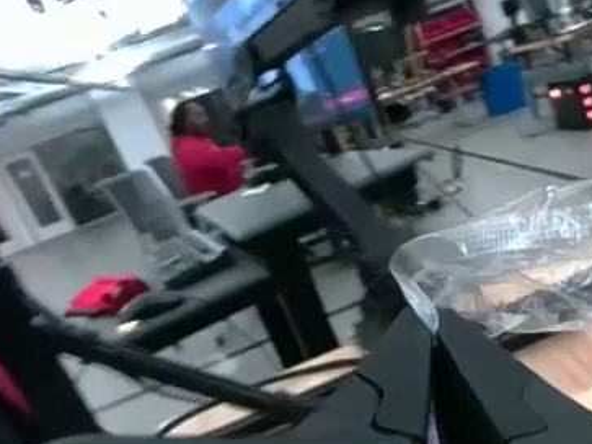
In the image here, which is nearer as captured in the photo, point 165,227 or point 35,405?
point 35,405

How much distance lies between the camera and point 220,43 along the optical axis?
4.264ft

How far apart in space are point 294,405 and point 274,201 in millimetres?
669

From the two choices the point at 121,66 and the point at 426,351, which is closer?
the point at 426,351

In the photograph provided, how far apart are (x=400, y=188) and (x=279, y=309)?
0.355m

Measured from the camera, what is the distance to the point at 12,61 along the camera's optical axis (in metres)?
4.754

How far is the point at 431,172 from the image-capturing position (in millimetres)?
4767

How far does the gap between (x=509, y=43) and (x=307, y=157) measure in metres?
5.177

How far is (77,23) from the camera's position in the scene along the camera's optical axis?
188.15 inches

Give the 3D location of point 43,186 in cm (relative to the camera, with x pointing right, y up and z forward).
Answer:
(-215.5, 29.7, 498.4)

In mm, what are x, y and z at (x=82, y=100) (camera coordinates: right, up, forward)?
(-1794, 1035, 4895)

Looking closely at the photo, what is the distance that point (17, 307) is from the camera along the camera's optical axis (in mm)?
527

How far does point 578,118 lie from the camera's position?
442.3 centimetres

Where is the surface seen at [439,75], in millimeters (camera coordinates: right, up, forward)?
(1497, 1518, 5390)

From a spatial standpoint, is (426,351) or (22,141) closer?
(426,351)

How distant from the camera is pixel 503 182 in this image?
3886 millimetres

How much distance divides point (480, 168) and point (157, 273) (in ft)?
12.488

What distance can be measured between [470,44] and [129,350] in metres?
5.400

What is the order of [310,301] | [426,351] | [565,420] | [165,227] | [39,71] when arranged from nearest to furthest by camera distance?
[565,420], [426,351], [310,301], [165,227], [39,71]

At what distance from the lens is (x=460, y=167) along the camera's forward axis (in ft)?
15.116

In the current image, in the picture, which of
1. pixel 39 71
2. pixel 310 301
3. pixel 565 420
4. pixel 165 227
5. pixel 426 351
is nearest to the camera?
pixel 565 420

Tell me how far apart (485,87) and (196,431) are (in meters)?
5.474

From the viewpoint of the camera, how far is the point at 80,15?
477.0 centimetres
